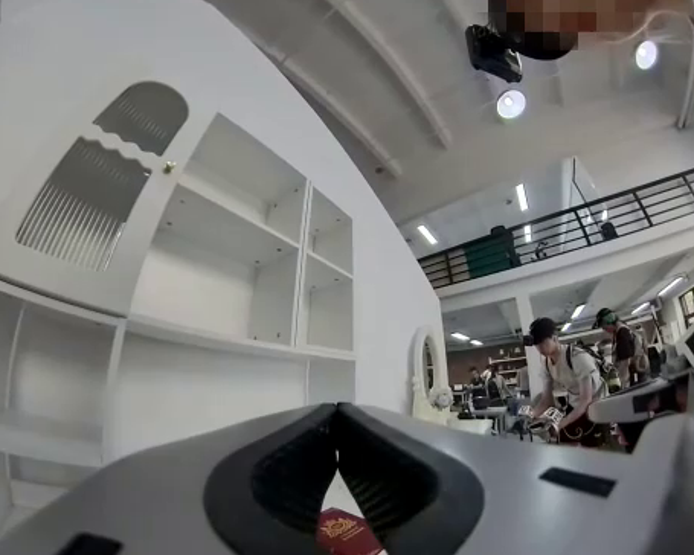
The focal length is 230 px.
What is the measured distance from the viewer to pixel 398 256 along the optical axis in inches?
77.15

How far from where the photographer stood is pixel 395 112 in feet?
14.105

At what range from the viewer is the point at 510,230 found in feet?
12.521

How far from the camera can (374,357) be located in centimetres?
127.9

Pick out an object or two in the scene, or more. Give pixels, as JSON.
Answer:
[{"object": "red book", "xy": [350, 545]}]

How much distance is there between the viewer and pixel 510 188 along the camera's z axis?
15.213 feet

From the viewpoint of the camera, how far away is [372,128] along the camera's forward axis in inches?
182.36

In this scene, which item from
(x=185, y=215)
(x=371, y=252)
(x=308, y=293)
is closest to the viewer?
(x=185, y=215)

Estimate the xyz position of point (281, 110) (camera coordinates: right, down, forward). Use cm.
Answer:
(-39.3, -105.7, 124.7)

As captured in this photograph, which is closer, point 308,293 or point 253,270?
point 253,270

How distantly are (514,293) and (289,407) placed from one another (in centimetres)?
405.2

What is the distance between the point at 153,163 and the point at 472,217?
631.6cm

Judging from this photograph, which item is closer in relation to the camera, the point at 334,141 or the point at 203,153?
the point at 203,153

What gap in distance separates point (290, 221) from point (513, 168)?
5305mm

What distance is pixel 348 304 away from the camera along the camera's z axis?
2.894 ft

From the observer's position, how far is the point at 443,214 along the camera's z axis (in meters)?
5.415

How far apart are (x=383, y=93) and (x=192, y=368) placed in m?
5.384

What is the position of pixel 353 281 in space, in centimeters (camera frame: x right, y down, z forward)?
(2.5, 1.5, 91.4)
